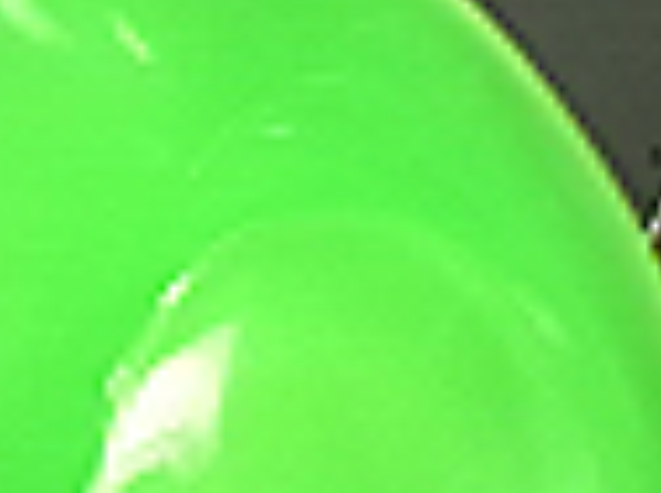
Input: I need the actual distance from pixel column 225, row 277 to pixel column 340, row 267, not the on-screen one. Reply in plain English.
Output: Roughly 24 millimeters in a straight line.
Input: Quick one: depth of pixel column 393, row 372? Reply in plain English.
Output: I'd estimate 181 millimeters.
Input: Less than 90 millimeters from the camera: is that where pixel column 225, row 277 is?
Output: No.
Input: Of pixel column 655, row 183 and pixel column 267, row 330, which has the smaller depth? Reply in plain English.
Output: Closer: pixel column 267, row 330
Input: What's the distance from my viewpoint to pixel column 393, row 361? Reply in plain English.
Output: I'd estimate 181 millimeters.
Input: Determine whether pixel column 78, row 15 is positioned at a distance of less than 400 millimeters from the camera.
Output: Yes.
